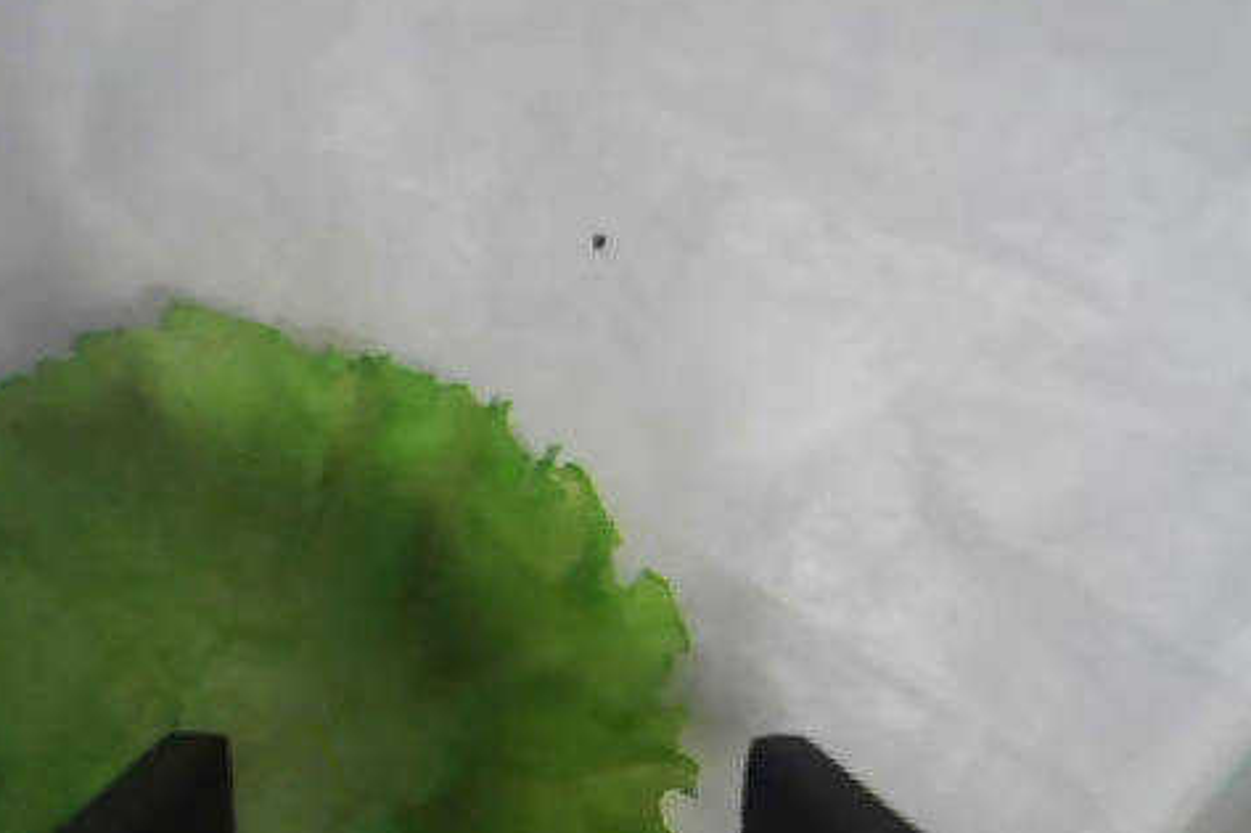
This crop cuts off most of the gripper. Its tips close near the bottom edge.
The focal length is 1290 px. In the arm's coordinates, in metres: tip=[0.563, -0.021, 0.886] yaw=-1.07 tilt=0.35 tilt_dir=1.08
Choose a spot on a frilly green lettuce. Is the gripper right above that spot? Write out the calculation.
Frilly green lettuce: pixel (207, 524)
Going straight down, the gripper lands at: (563, 698)
Gap right in the image ≈ -0.048 m
Gap up in the image ≈ 0.022 m
Image right, in the arm's axes = (cos(yaw), sin(yaw)) = (cos(-1.07), sin(-1.07)) = (0.480, -0.877)
Image up, in the arm's axes = (-sin(yaw), cos(yaw)) = (0.877, 0.480)
Move = gap right × image right + gap up × image up = -0.048 × (0.480, -0.877) + 0.022 × (0.877, 0.480) = (-0.004, 0.053) m
Goal = tip + move = (0.563, -0.021) + (-0.004, 0.053) = (0.559, 0.032) m
Length of the move = √((-0.004)² + 0.053²) = 0.053 m
Lined up (within 0.02 m)? 0.053 ≥ 0.02, so no
